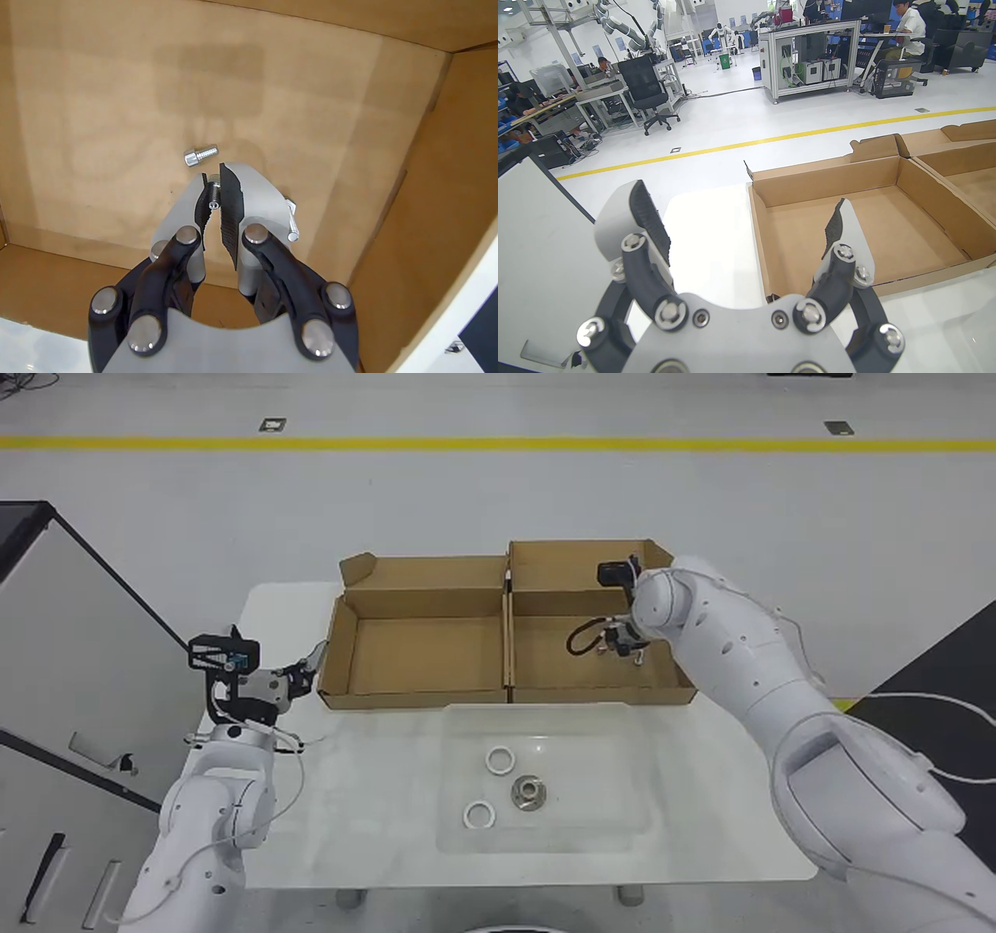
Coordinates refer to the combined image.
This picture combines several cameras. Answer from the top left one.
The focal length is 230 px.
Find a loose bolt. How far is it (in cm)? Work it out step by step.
Pixel: (201, 156)
Endpoints: (185, 160), (217, 149)
Apparent size = sqrt((217 - 185)^2 + (160 - 149)^2) = 34 px
Physical size ≈ 2.2 cm
Depth = focal length * physical size / apparent size = 230 * 2.2 / 34 = 14.9 cm
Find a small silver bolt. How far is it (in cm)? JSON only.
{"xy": [213, 192], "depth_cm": 12.4}
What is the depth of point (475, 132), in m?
0.102
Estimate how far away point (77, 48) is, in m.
0.135
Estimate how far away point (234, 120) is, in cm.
14.4
